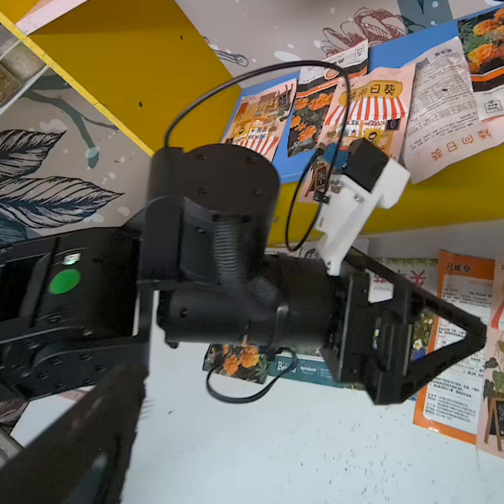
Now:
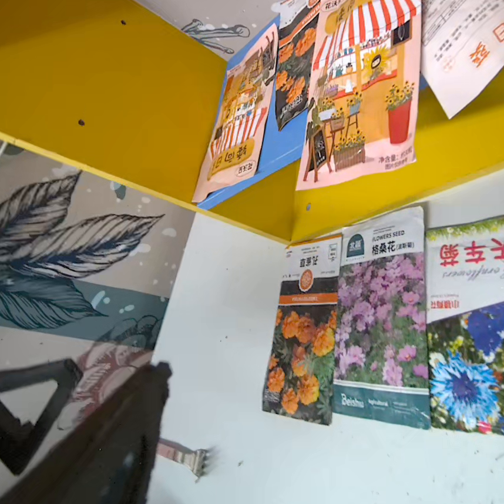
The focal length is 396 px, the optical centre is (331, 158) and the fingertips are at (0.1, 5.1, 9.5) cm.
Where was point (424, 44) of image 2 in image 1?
[406, 136]
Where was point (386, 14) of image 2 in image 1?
[385, 109]
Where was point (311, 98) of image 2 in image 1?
[320, 142]
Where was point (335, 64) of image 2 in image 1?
[344, 127]
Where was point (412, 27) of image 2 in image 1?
[400, 123]
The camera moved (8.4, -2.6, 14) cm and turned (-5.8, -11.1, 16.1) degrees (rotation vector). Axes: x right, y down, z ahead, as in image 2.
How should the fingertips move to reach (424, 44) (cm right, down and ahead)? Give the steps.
Same point in image 1: (406, 136)
Lens distortion: small
Without the rotation = (406, 136) rotated by (5.8, 11.1, -16.1) degrees = (474, 61)
Shift in x = 474 - 424 = 50 px
Pixels from centre = 474 - 331 = 143 px
Depth = (focal length * move right - pixels from centre * move ahead) / shift = (396 * 8.4 - 143 * 14) / 50 = (3326.4 - 2002) / 50 = 1324.4 / 50 = 26.5 cm
Right of the camera: about 6.3 cm
Down from the camera: about -7.1 cm
From the fingertips = (right, down, depth) - fingertips = (6.3, -7.1, 26.5) - (0.1, 5.1, 9.5) = (6.2, -12.2, 17.0) cm
Would closing now pinch that exact spot? no
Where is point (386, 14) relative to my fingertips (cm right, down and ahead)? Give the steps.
Same point in image 1: (385, 109)
Lens distortion: small
Without the rotation = (385, 109) rotated by (5.8, 11.1, -16.1) degrees = (444, 40)
Shift in x = 444 - 386 = 58 px
Pixels from centre = 444 - 331 = 113 px
Depth = (focal length * move right - pixels from centre * move ahead) / shift = (396 * 8.4 - 113 * 14) / 58 = (3326.4 - 1582) / 58 = 1744.4 / 58 = 30.1 cm
Right of the camera: about 4.2 cm
Down from the camera: about -10.2 cm
From the fingertips = (right, down, depth) - fingertips = (4.2, -10.2, 30.1) - (0.1, 5.1, 9.5) = (4.1, -15.3, 20.6) cm
Would closing now pinch that exact spot? no
